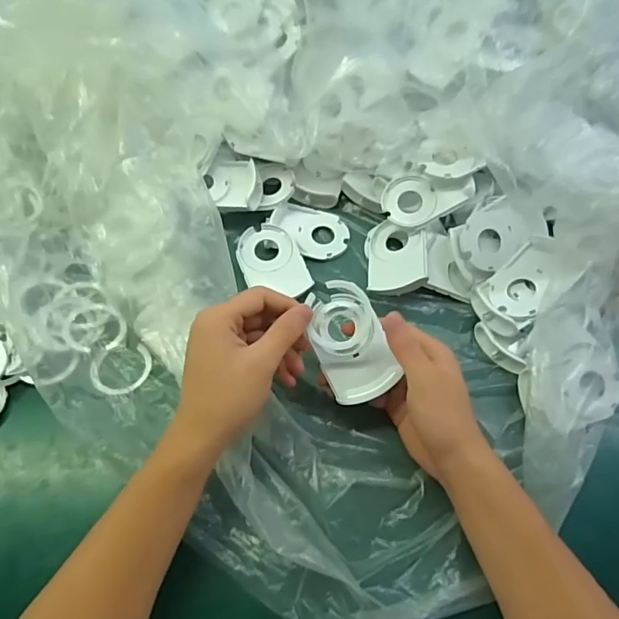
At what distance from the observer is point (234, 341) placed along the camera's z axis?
0.325 meters

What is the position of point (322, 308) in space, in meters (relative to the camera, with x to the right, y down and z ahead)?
(0.011, 0.000, 0.377)

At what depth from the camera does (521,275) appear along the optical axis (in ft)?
1.385

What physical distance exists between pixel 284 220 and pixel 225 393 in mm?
238

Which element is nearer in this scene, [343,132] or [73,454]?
[73,454]

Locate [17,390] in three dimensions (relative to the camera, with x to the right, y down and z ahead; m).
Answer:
(-0.250, 0.070, 0.421)

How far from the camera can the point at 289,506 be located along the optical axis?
0.349 metres

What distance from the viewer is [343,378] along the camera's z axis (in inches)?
14.51

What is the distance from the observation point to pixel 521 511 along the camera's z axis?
30.0 cm

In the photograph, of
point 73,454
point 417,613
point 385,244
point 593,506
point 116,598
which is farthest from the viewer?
point 385,244

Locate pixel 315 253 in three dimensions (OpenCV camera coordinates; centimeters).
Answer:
(0.7, -5.4, 47.5)

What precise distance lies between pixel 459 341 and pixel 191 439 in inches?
9.86

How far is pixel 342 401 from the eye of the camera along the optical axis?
0.364 meters

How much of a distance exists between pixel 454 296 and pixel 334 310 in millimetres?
136

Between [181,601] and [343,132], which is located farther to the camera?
[343,132]

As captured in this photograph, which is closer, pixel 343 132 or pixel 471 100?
pixel 471 100

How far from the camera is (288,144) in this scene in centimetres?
44.5

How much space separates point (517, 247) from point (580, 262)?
0.200 ft

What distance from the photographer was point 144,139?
1.439 feet

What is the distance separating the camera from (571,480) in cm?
34.3

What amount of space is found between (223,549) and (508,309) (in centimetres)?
30.1

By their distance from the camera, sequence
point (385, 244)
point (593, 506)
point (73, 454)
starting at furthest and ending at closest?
point (385, 244) → point (73, 454) → point (593, 506)

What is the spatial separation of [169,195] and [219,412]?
19.9cm
